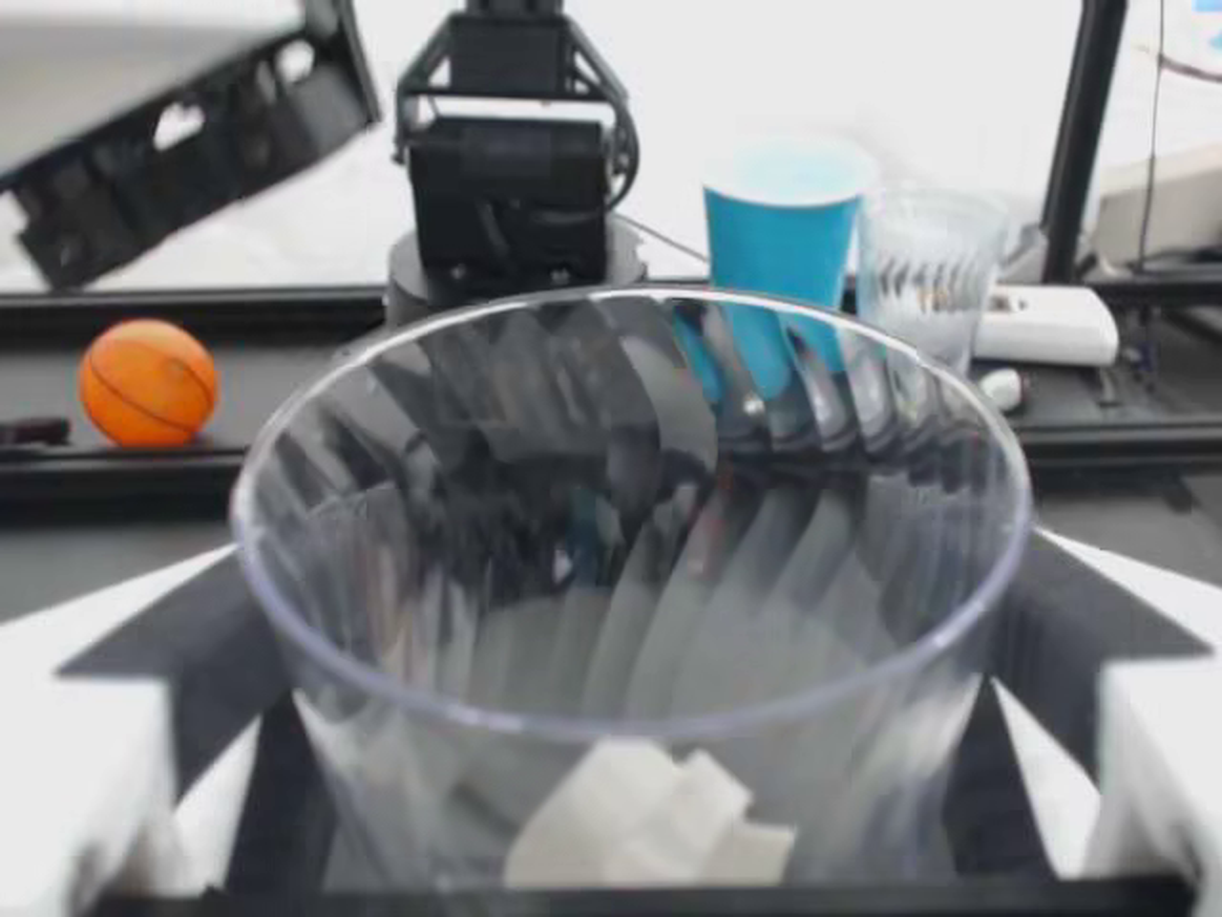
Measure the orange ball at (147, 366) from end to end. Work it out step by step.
Actual span ≈ 6.1 cm
Edges: (147, 319), (147, 446)
Span in the image = 446 − 319 = 127 px
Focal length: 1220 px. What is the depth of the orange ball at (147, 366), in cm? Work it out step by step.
Depth = focal length × actual span / span in the image = 1220 × 6.1 / 127 = 58.6 cm
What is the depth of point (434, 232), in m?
0.543
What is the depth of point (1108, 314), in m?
0.682
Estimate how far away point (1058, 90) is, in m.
0.744
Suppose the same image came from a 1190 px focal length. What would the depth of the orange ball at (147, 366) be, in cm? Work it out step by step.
Depth = focal length × actual span / span in the image = 1190 × 6.1 / 127 = 57.2 cm
